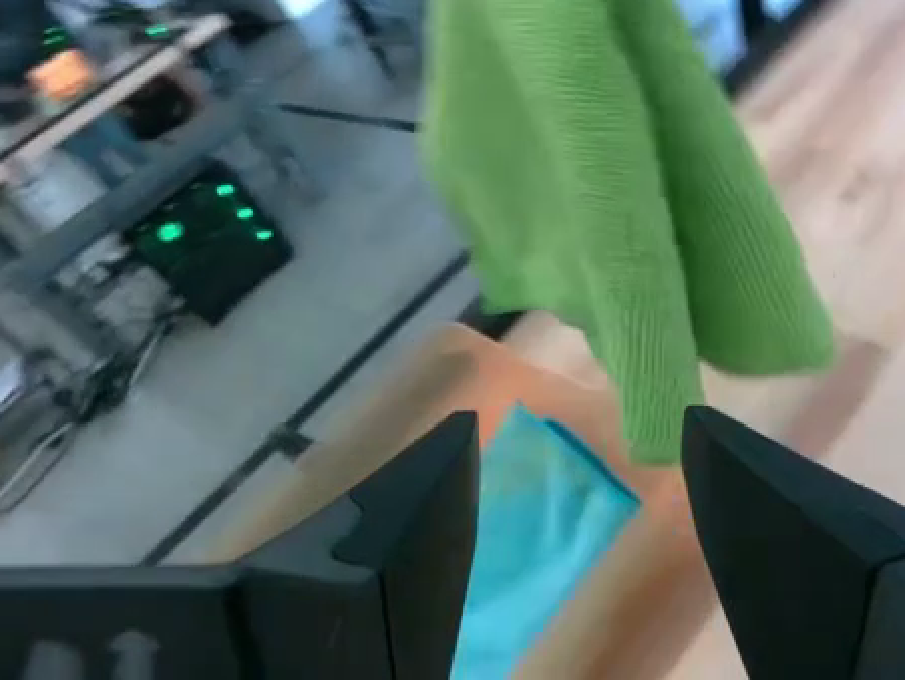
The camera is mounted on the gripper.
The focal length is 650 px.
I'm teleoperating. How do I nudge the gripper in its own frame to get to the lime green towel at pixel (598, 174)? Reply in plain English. The TCP reaches the lime green towel at pixel (598, 174) after a tool-frame translation of 10 mm right, 35 mm up and 70 mm forward.
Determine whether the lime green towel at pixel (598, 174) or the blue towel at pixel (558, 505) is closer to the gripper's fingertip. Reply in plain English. Out of the lime green towel at pixel (598, 174) and the blue towel at pixel (558, 505), the TCP is closer to the lime green towel.
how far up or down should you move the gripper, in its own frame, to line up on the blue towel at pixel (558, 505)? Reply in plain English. In the end effector's frame, the vertical correction needed to align with the blue towel at pixel (558, 505) is 137 mm down.
